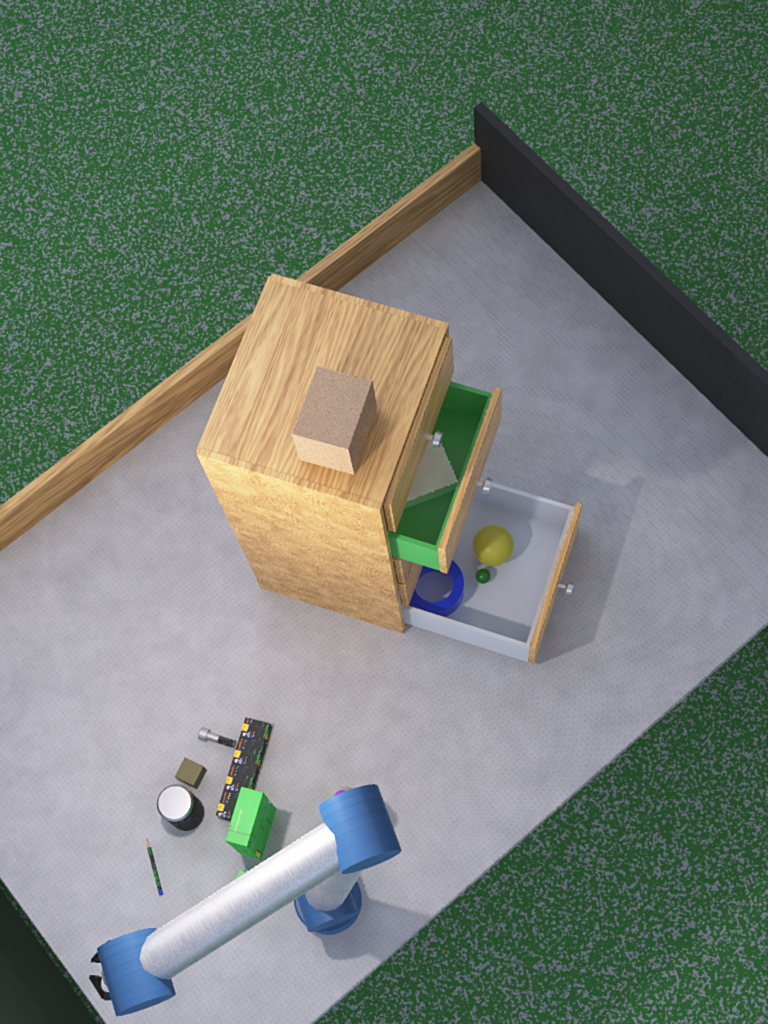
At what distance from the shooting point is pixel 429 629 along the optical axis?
9.523 feet

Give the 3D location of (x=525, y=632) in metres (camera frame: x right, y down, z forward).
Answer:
(0.269, 0.229, 2.895)

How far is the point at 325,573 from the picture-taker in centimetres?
271.3

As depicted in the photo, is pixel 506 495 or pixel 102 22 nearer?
pixel 506 495

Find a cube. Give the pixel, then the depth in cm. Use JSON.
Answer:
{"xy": [190, 773], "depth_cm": 281.8}

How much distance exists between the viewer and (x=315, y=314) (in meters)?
2.399

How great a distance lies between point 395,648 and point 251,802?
17.29 inches

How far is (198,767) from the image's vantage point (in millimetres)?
2821

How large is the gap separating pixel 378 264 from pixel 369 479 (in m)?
1.023

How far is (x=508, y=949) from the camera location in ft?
11.009

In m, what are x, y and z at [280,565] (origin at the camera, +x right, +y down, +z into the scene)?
(-0.188, 0.097, 2.767)

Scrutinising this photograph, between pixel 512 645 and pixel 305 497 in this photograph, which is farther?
pixel 512 645

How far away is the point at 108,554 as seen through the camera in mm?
3020

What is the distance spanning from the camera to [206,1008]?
8.895 ft

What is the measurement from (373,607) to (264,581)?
0.235 m

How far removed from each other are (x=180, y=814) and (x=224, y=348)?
3.037 feet

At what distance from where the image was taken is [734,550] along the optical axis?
115.70 inches

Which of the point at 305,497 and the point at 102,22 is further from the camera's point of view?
the point at 102,22
